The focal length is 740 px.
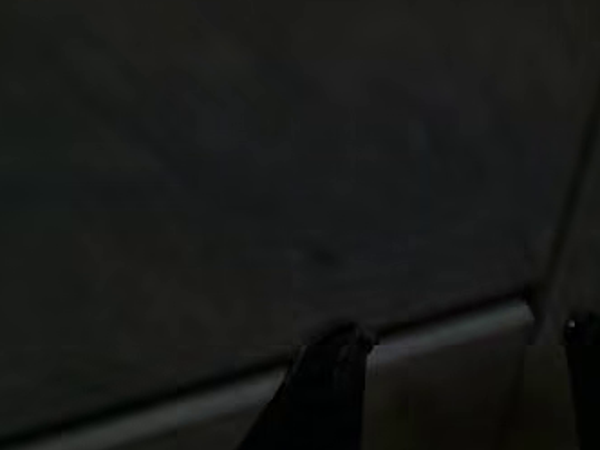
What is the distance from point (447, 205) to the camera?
0.490 feet

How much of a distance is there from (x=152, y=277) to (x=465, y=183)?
0.06 meters

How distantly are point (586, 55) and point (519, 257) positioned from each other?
6.1 centimetres

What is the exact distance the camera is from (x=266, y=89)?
11.4cm

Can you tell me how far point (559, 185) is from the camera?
153 mm

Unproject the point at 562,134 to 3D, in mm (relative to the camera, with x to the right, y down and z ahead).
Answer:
(53, -18, 140)

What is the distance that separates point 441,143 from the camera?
0.439 ft

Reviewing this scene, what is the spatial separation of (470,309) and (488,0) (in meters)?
0.10

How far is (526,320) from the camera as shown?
0.646 feet

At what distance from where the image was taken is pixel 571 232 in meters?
0.17

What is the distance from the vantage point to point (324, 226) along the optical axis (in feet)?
0.48

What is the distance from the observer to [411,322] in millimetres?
183

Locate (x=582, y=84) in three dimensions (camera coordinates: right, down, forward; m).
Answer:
(0.053, -0.026, 0.130)

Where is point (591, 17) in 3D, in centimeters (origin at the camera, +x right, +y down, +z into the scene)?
(4.9, -3.5, 11.7)

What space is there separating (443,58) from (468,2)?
11 mm

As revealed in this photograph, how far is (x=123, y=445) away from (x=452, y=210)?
10.1cm

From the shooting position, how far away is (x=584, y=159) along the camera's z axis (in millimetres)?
148
